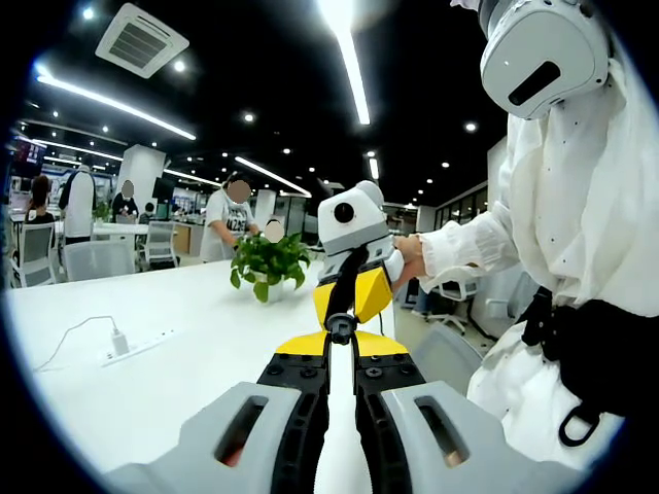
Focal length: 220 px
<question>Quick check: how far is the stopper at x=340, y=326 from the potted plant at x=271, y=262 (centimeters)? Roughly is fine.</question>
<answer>72</answer>
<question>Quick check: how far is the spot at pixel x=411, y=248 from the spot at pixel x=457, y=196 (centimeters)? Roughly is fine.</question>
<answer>594</answer>
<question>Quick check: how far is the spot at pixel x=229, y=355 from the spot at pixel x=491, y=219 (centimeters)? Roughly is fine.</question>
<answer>64</answer>
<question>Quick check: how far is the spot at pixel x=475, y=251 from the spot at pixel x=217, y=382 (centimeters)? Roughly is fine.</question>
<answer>55</answer>
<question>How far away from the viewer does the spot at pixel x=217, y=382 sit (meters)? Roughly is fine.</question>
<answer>0.33</answer>
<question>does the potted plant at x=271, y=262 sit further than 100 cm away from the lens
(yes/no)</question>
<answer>no</answer>
